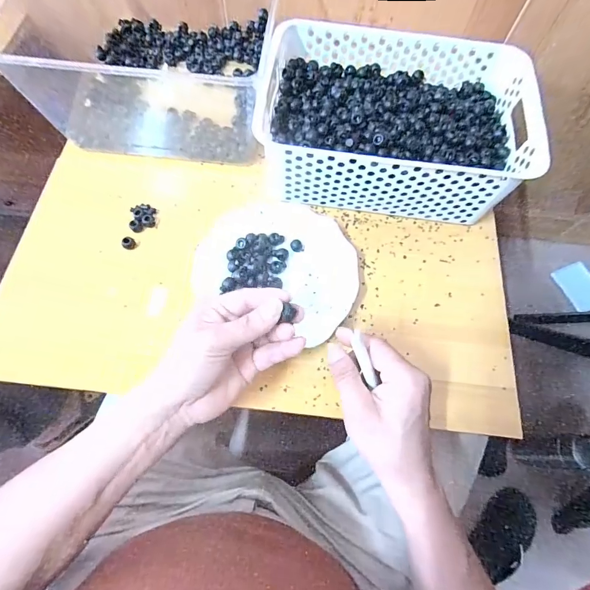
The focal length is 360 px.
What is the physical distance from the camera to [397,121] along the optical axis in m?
0.420

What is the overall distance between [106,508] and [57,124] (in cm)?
46.7

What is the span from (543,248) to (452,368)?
0.791 metres

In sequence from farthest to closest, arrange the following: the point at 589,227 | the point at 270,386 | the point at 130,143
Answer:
the point at 589,227 > the point at 130,143 > the point at 270,386

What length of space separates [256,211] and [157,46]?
356 mm

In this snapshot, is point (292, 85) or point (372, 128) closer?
point (372, 128)

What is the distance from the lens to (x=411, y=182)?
389mm

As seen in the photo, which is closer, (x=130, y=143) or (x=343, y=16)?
(x=130, y=143)

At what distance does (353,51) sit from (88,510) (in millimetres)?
563

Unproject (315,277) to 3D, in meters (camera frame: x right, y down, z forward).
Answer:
(0.025, -0.021, 0.426)

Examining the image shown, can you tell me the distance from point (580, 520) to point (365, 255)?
794 millimetres

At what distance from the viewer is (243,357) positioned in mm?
318

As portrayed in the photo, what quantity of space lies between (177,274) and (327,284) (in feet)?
0.606

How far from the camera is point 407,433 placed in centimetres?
27.1

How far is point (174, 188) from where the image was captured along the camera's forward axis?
473 millimetres

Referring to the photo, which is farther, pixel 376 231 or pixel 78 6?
pixel 78 6

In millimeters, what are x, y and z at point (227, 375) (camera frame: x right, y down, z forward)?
(-59, 70, 309)

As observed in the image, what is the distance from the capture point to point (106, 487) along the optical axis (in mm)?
278

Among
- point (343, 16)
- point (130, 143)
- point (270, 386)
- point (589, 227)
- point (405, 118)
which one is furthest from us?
point (589, 227)

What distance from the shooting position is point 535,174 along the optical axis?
0.366 meters

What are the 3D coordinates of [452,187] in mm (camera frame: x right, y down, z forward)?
(173, -118, 391)

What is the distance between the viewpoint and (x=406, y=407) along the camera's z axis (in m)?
0.274

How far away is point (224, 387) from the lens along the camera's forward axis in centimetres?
30.8
